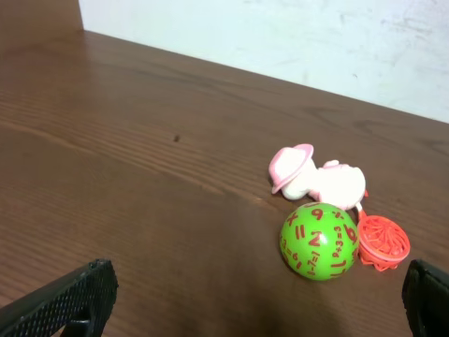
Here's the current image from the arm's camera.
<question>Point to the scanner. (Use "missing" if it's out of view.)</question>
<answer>missing</answer>
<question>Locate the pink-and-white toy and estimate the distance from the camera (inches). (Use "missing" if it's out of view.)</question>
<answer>(317, 178), 13.0 inches</answer>
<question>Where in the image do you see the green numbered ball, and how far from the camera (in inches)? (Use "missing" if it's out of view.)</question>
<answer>(319, 241), 9.2 inches</answer>
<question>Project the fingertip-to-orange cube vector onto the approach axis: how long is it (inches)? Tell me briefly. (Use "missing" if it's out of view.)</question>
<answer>missing</answer>
